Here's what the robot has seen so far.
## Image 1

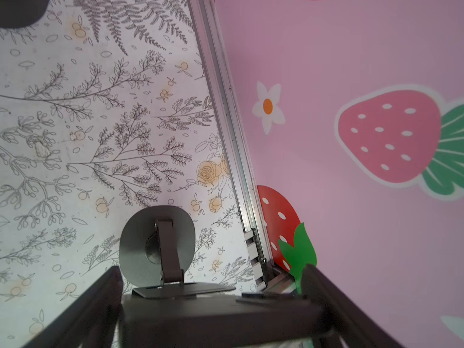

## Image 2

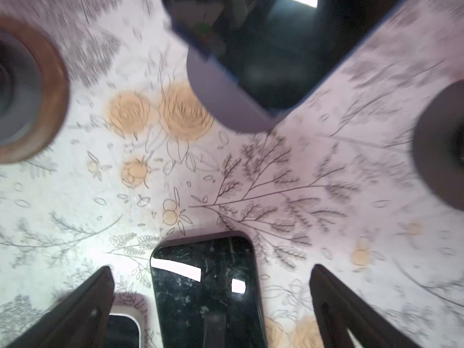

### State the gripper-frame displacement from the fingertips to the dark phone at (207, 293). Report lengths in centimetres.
left 0.1 cm, down 4.9 cm, forward 2.4 cm

